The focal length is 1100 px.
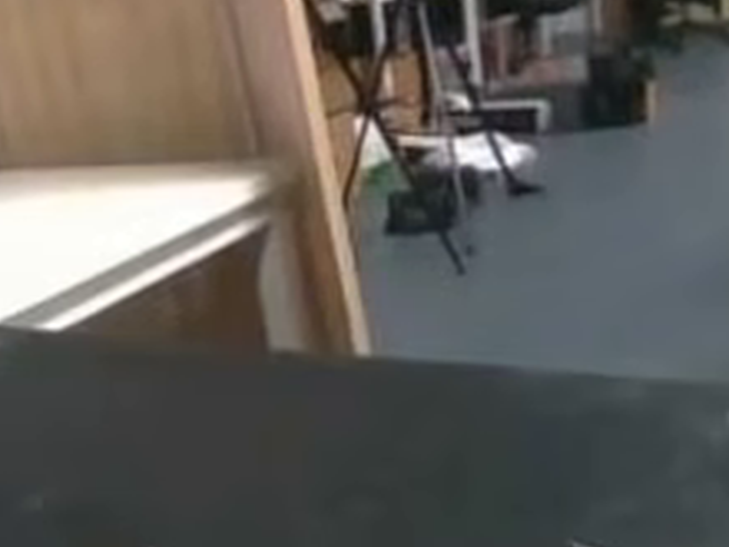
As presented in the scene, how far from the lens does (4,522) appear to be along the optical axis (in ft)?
1.781

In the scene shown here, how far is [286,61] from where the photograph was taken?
49.77 inches

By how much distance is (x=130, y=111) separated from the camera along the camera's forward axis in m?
1.763

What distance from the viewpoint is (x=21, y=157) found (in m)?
1.866

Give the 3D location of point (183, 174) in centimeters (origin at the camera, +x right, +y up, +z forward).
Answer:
(-23.6, 12.8, 141.8)

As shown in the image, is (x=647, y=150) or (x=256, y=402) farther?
(x=647, y=150)

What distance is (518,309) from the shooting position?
312.9 centimetres

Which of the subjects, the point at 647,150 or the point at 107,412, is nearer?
the point at 107,412

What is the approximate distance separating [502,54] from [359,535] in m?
5.897

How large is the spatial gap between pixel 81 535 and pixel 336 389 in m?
0.180

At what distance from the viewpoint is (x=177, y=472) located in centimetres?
56.7

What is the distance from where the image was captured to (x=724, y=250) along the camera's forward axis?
10.964 ft

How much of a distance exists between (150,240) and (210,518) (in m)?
0.666

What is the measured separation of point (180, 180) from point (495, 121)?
408.8 centimetres

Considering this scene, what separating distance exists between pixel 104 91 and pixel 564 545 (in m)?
1.470

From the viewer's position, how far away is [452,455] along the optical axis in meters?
0.538

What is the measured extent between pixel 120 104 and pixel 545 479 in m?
1.402

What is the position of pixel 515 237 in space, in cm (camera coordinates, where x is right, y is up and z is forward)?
(51.4, 12.1, 380.1)

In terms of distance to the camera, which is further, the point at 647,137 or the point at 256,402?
the point at 647,137

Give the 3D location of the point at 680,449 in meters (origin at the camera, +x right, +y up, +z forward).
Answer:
(0.147, -0.082, 0.511)

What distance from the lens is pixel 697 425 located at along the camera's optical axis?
530mm
